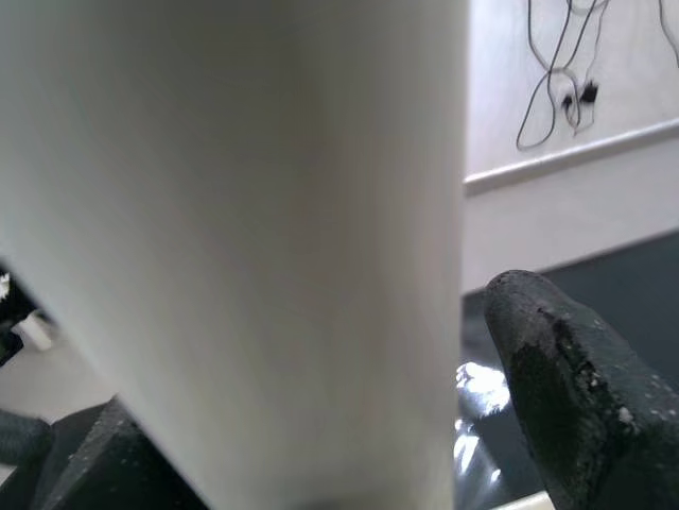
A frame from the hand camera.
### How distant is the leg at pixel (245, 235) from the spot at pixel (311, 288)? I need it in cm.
Straight line: 0.9 centimeters.

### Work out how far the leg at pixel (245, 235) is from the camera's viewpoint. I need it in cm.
4.1 centimeters from the camera.

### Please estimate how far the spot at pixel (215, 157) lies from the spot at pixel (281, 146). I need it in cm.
About 0.6 centimeters apart.

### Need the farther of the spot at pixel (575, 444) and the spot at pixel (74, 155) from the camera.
The spot at pixel (575, 444) is further away.

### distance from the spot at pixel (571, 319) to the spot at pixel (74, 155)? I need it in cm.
~6.8 centimeters

